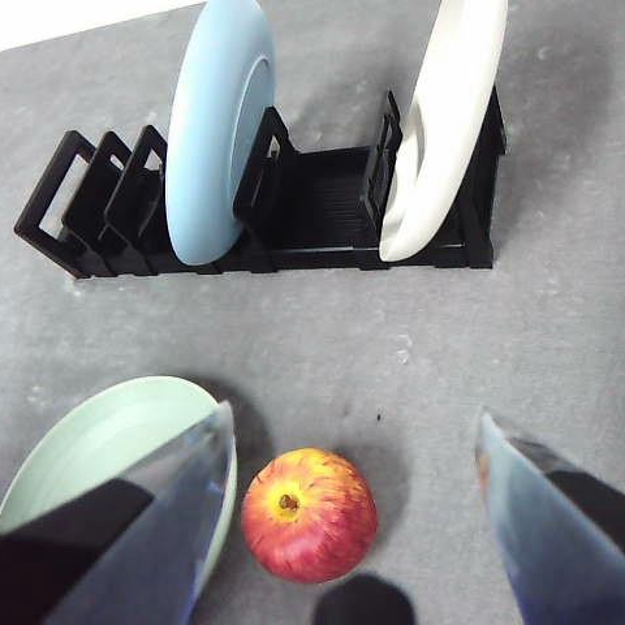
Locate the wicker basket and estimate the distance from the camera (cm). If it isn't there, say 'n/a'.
n/a

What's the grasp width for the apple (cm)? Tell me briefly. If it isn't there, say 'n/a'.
7.1 cm or so.

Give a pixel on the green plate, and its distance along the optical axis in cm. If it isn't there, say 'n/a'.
(93, 449), 45.5 cm

